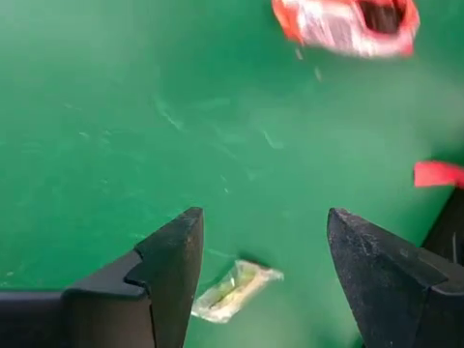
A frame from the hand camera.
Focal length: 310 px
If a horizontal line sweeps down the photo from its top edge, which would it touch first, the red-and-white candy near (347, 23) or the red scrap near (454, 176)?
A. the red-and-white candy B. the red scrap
A
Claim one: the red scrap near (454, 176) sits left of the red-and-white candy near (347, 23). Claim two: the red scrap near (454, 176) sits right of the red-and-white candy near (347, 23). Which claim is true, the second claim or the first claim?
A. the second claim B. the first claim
A
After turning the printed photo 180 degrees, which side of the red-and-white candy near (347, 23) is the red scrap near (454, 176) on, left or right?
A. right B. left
B
